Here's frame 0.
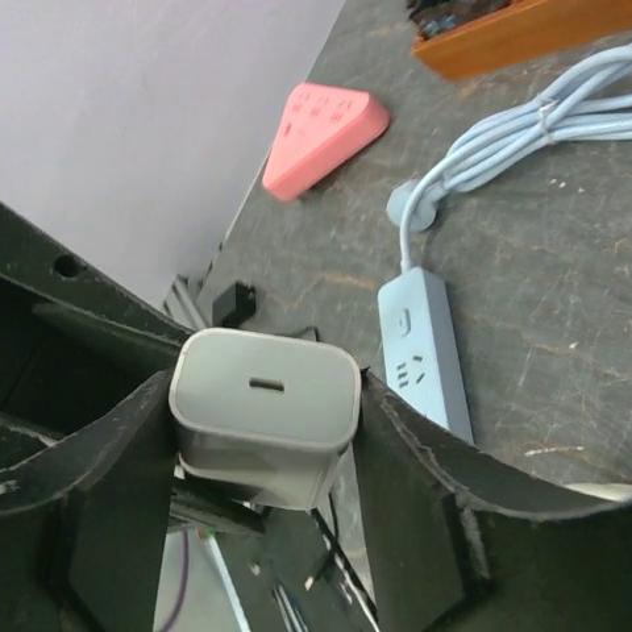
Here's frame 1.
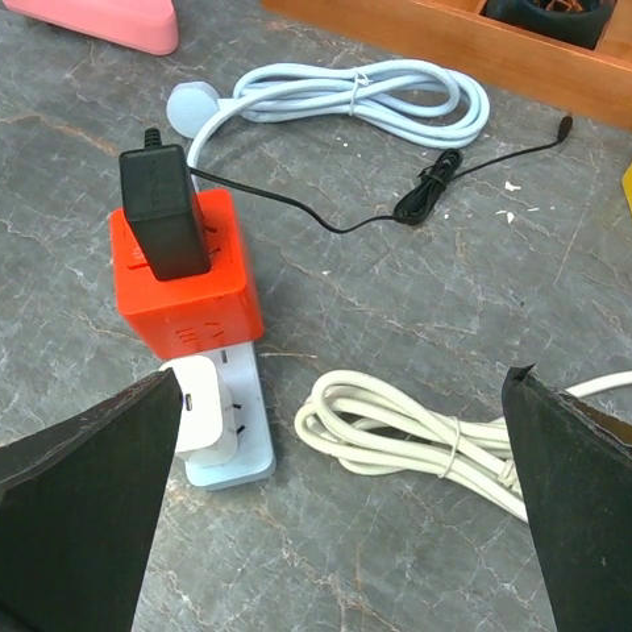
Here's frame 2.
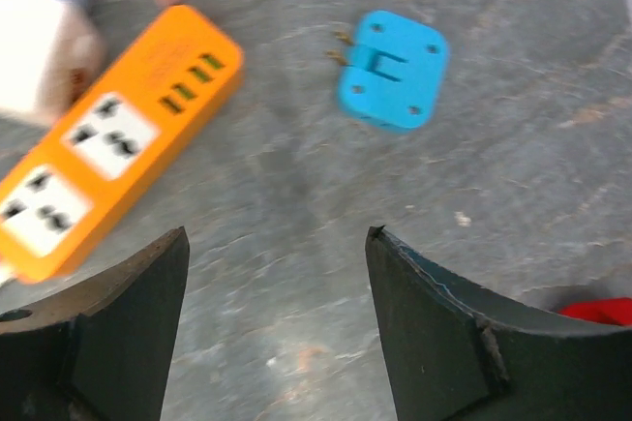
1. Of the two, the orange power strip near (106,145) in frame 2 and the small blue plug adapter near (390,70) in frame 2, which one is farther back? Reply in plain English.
Checking the orange power strip near (106,145) in frame 2 against the small blue plug adapter near (390,70) in frame 2, the farther from the camera turns out to be the small blue plug adapter.
